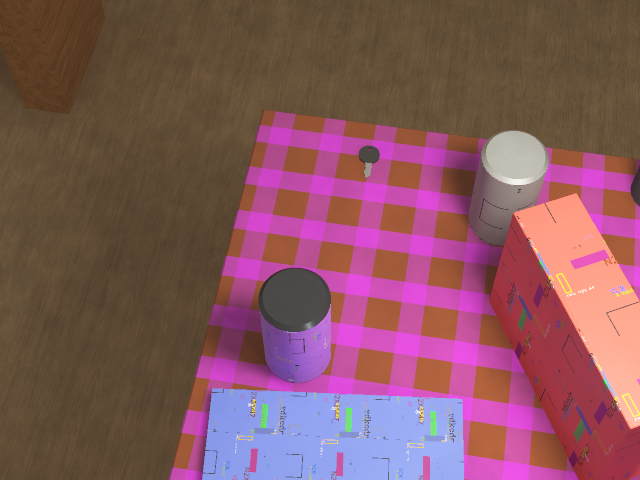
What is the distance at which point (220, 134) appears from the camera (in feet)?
7.645

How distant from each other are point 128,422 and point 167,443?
3.46 inches

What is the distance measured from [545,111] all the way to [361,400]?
4.909 feet

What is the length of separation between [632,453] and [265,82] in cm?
165.6

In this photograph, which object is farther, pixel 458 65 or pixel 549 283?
pixel 458 65

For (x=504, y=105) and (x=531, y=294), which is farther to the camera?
(x=504, y=105)

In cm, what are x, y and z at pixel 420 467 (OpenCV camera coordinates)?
(9.4, 21.2, 97.1)

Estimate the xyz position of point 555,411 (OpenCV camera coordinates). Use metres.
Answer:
(0.221, 0.161, 0.979)

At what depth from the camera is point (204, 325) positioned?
6.836 feet

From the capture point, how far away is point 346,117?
2.352 metres

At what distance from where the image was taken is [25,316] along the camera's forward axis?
6.882ft

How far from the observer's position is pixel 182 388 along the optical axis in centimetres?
201.4

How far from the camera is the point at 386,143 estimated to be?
1.179m

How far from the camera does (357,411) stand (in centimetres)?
100.0

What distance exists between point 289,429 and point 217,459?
73mm

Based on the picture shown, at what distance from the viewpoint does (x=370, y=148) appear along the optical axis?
1.174 m

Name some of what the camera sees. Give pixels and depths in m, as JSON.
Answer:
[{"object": "can", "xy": [506, 183], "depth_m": 1.007}]

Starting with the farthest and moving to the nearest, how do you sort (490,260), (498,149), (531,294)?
(490,260)
(498,149)
(531,294)
